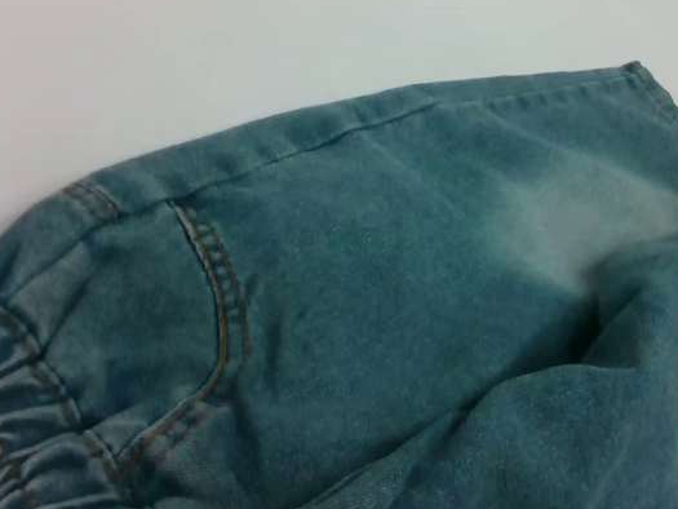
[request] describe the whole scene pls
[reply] A blue-green denim garment, which looks like a pair of pants, lies on a plain white surface. A gathered elastic waist is at the lower left with a curved pocket next to it, and the fabric stretches off to the right. The cloth is bunched into folds at the lower right.
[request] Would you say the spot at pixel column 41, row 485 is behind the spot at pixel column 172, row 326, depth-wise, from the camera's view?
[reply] nope
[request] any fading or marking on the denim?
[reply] Yes, there's a pale, washed-out patch on the right side of the fabric.
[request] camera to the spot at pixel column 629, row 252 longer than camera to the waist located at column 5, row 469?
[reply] yep
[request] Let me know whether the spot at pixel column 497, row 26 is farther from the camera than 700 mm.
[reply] nope
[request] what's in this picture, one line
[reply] A close view of denim pants with an elastic waist and a stitched pocket, laid on a white surface.
